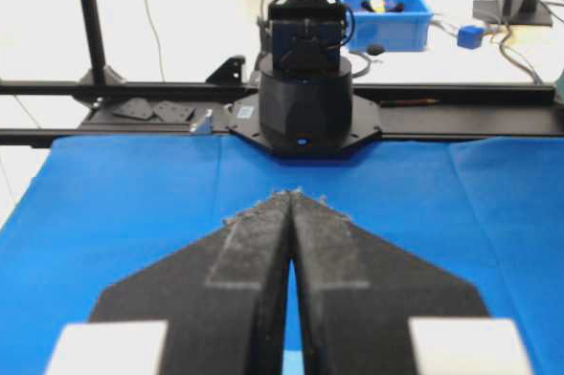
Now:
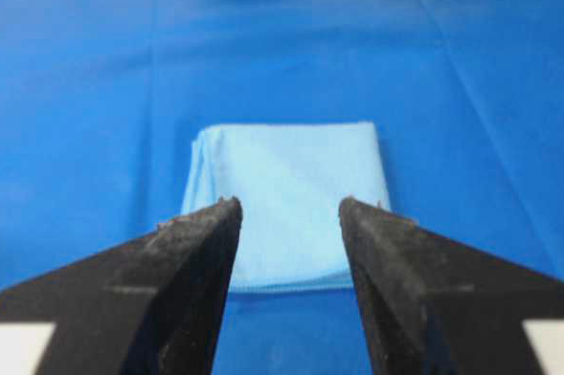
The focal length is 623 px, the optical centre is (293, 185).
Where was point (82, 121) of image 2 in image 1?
hidden
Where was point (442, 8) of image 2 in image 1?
[496, 222]
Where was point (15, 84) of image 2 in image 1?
[75, 257]
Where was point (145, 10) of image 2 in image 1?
[207, 194]
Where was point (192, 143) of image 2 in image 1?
hidden
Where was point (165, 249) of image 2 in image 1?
on the gripper
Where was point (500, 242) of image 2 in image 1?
out of view
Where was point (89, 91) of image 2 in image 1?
hidden
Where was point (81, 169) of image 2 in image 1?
hidden
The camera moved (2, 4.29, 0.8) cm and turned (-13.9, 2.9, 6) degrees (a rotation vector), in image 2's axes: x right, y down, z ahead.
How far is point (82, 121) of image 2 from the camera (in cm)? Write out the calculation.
Match in image 1: hidden, so can't triangulate
Estimated depth ~ 54.9 cm
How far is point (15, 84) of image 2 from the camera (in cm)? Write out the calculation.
Match in image 1: (75, 257)
Lens distortion: small
Without the rotation = (75, 257) rotated by (13.9, -2.9, -6) degrees = (41, 130)
Parallax in y = 130 - 84 = 46 px
Pixels from centre = 130 - 185 = -55 px
Depth = (focal length * move down - pixels from centre * move ahead) / parallax = (623 * 4.29 - (-55) * 0.8) / 46 = (2672.67 - (-44)) / 46 = 2716.67 / 46 = 59.1 cm
